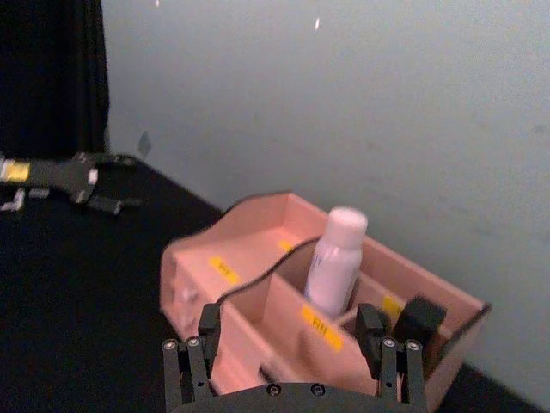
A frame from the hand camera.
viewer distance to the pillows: not in this picture
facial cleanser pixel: [336, 261]
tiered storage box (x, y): [257, 301]
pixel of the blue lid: not found
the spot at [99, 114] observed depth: 97 cm
